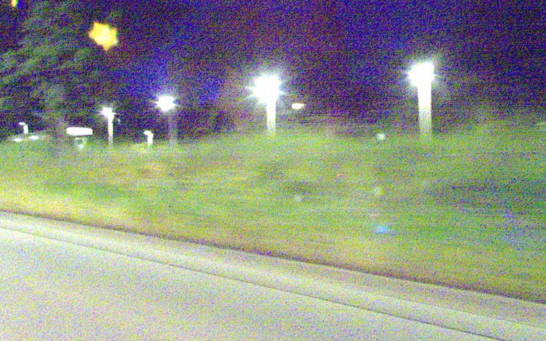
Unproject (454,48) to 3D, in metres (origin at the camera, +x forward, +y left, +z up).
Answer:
(27.96, -9.69, 6.33)

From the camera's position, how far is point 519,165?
23.0 ft

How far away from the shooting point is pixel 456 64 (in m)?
27.2

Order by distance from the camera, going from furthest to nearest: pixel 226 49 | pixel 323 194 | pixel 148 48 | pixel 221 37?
pixel 221 37
pixel 226 49
pixel 148 48
pixel 323 194

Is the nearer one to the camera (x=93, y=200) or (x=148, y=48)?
(x=93, y=200)

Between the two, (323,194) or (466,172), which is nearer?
(466,172)

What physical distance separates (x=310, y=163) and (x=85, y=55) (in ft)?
26.9

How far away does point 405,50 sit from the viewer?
99.5ft

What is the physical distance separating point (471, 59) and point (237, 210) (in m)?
24.0

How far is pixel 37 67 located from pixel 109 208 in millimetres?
9245

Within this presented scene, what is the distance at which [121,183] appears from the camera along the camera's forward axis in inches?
537

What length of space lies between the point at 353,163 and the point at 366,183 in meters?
1.07

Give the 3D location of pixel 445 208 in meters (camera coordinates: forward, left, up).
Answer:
(7.02, -2.28, -0.48)

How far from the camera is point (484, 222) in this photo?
6485 millimetres

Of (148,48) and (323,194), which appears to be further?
(148,48)

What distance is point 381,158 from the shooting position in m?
8.21

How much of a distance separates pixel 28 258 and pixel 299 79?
26254mm

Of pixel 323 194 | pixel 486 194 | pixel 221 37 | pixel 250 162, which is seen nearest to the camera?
pixel 486 194

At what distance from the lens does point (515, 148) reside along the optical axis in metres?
6.34

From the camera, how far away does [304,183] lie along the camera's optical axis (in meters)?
9.02

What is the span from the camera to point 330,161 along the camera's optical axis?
369 inches

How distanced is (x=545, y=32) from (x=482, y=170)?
21019mm

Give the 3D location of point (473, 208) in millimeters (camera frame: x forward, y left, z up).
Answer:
(6869, -2593, -472)
